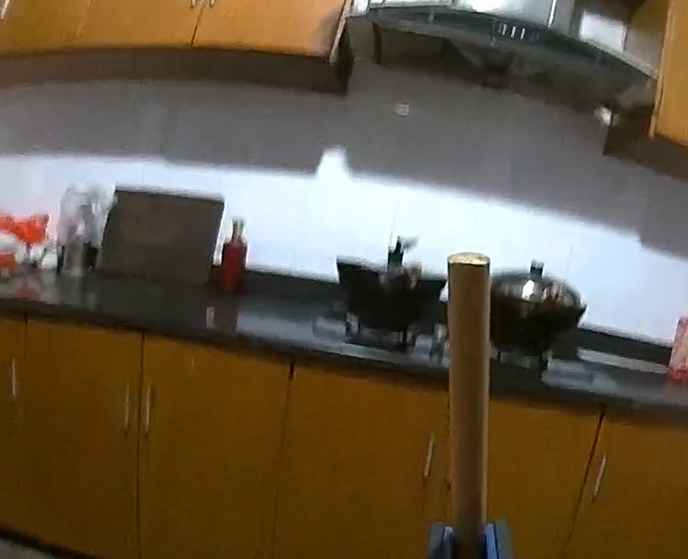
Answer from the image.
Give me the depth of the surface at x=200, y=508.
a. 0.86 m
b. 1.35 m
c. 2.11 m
b. 1.35 m
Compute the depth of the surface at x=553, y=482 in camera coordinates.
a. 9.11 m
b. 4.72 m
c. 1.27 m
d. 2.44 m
c. 1.27 m
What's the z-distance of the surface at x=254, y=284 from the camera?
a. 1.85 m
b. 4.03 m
a. 1.85 m
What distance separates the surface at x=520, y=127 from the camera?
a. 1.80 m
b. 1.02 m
a. 1.80 m
